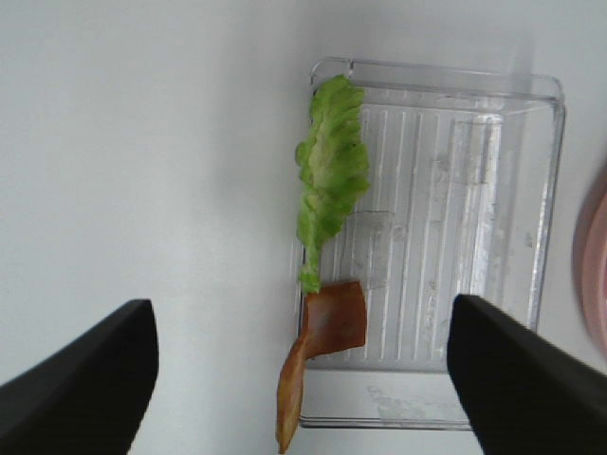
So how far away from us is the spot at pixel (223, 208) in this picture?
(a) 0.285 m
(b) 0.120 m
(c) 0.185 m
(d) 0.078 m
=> (a) 0.285 m
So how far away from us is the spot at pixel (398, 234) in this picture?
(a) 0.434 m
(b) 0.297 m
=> (b) 0.297 m
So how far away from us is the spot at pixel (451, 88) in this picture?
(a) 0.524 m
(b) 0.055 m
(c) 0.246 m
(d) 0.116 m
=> (c) 0.246 m
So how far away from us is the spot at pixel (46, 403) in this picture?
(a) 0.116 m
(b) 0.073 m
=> (b) 0.073 m
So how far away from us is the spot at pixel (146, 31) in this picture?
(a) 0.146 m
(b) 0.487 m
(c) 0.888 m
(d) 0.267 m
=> (d) 0.267 m
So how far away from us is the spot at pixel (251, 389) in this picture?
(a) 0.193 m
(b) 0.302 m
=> (b) 0.302 m
